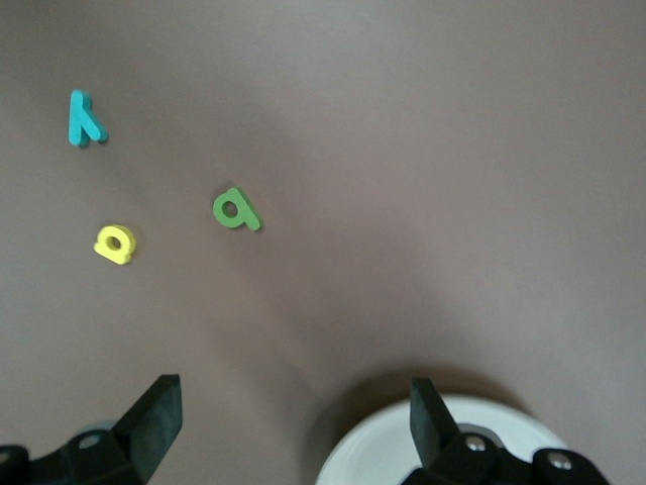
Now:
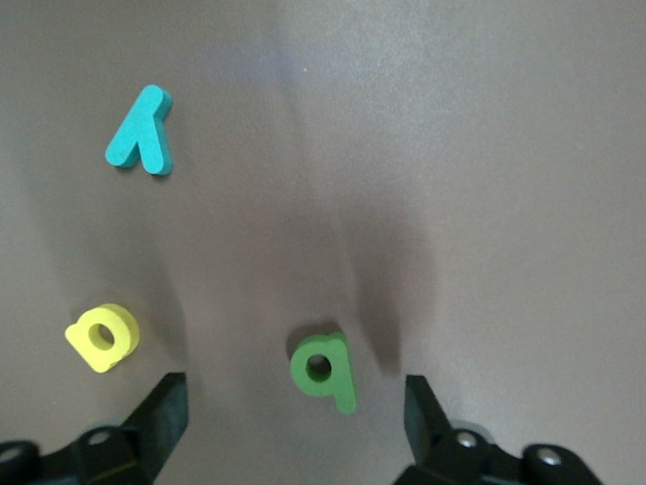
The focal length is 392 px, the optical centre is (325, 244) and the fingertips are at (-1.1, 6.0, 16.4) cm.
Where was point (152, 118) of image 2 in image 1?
[83, 110]
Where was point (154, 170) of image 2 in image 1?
[97, 137]
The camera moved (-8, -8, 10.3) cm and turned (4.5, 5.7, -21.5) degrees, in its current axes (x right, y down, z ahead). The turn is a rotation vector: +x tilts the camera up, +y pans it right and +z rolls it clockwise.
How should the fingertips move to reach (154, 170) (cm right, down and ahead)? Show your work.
Match in image 1: (97, 137)
Lens distortion: small
Corrected for the turn = (97, 137) rotated by (-4.5, -5.7, 21.5) degrees = (102, 78)
Shift in y = 78 − 170 = -92 px
Pixels from centre = 78 − 244 = -166 px
Depth = (focal length × move down − pixels from centre × move ahead) ÷ shift = (392 × (-8) − (-166) × 10.3) ÷ (-92) = (-3136 − (-1709.8)) ÷ (-92) = -1426.2 ÷ (-92) = 15.5 cm
Right of the camera = (x − centre x) × depth ÷ focal length = (154 − 325) × 15.5 ÷ 392 = -6.8 cm
Down from the camera = (y − centre y) × depth ÷ focal length = (170 − 244) × 15.5 ÷ 392 = -2.9 cm
Offset = (right, down, depth) − fingertips = (-6.8, -2.9, 15.5) − (-1.1, 6.0, 16.4) = (-5.7, -8.9, -0.9) cm
Is that point where the fingertips would close? no
